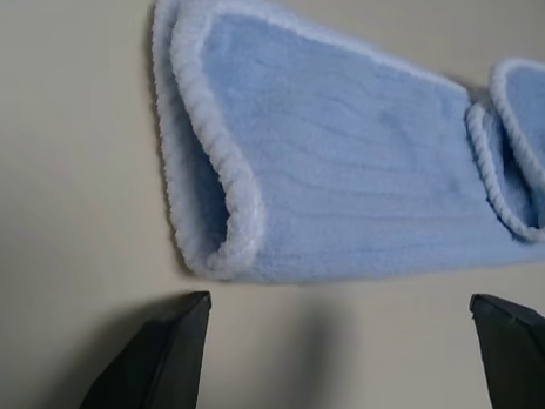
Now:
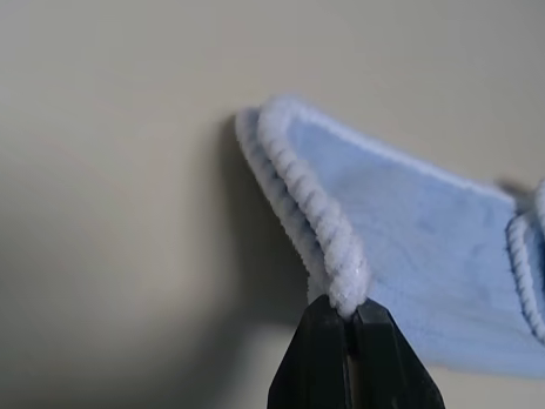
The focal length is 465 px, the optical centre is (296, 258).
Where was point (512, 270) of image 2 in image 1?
[474, 159]
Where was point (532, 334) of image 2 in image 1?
[498, 219]
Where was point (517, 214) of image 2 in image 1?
[472, 102]
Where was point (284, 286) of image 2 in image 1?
hidden
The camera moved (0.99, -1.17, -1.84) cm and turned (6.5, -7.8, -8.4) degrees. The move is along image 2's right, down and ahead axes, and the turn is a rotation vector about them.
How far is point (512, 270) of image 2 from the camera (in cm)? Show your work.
In image 1: (474, 159)
Lens distortion: small
Corrected for the turn = (474, 159) rotated by (-6.5, 7.8, 8.4) degrees = (557, 241)
Disparity in x = 557 − 512 = 45 px
Pixels from centre = 557 − 296 = 261 px
Depth = (focal length × move right − pixels from centre × move ahead) / disparity = (465 × 0.99 − 261 × (-1.84)) / 45 = (460.35 − (-480.24)) / 45 = 940.59 / 45 = 20.9 cm
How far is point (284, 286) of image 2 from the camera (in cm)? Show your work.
In image 1: hidden, so can't triangulate
Depth by eye ≈ 14.9 cm
